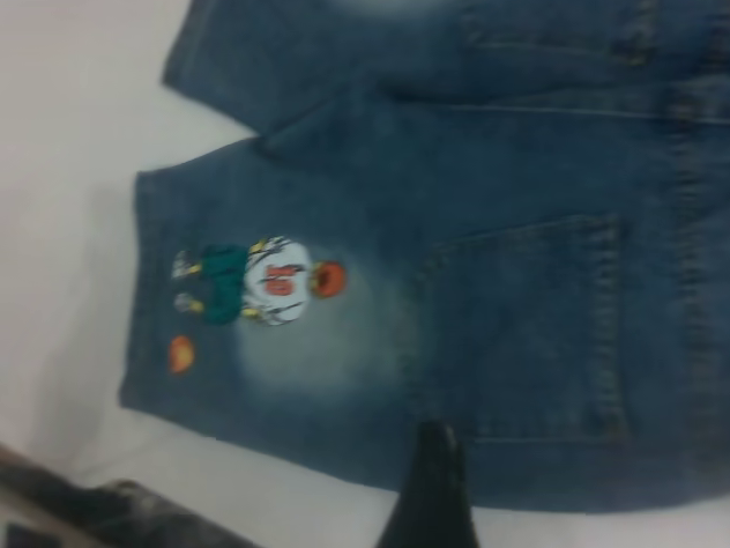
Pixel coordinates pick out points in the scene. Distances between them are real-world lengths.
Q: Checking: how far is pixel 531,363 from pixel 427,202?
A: approx. 4.6 in
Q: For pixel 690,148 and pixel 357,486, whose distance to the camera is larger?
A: pixel 357,486
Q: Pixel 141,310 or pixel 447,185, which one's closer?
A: pixel 447,185
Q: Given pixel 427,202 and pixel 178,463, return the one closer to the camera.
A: pixel 427,202
